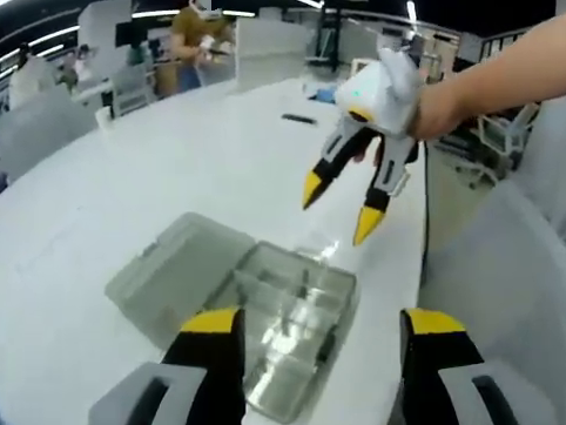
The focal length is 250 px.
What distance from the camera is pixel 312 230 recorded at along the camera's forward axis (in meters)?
0.364

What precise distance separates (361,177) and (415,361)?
0.448 m

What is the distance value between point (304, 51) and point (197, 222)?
66.31 inches

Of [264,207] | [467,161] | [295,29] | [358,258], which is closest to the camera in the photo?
[358,258]

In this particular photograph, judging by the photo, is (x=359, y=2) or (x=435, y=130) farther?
(x=359, y=2)

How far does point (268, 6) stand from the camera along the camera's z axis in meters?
3.723

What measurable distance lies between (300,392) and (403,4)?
5.818 metres

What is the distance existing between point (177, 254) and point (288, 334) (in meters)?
0.175

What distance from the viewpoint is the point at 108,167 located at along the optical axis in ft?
1.727

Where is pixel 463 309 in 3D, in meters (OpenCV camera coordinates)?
(0.194, 0.111, 0.207)

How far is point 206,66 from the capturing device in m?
1.270

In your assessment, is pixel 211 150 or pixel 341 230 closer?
pixel 341 230

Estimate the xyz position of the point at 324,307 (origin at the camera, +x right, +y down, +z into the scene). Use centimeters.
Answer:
(4.5, 10.7, 26.5)

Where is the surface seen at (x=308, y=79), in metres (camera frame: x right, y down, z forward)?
(0.149, -0.904, 1.521)

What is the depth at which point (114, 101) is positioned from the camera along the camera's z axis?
2.100 meters

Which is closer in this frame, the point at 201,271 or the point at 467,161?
the point at 201,271

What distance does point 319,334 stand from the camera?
23.9 centimetres

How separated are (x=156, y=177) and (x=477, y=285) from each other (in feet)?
1.887

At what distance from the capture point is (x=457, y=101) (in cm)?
21.1

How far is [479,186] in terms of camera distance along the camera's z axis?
83.14 inches

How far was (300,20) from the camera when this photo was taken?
13.309ft

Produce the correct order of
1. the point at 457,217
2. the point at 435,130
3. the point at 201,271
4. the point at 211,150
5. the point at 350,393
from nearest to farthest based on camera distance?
the point at 350,393
the point at 435,130
the point at 201,271
the point at 211,150
the point at 457,217

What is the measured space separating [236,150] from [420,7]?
18.348 ft
